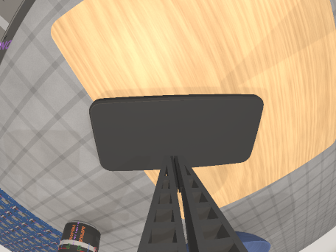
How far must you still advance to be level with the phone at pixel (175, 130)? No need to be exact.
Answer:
3 centimetres.
